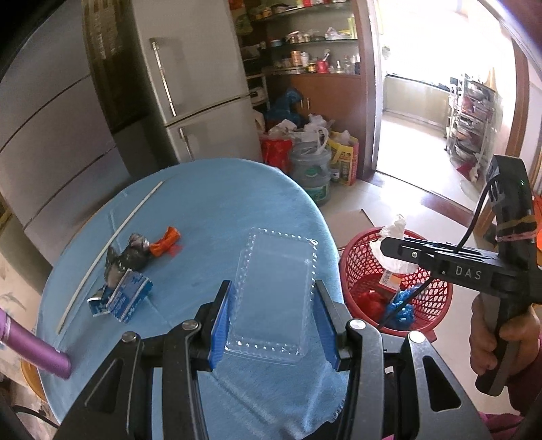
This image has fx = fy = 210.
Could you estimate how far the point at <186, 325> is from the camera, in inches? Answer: around 2.8 inches
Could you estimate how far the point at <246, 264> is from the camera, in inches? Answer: around 4.5 inches
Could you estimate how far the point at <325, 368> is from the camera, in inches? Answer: around 8.1 inches
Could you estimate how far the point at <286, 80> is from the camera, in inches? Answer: around 50.7 inches
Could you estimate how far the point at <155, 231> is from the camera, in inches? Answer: around 17.0 inches
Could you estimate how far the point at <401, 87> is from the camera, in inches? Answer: around 96.9 inches
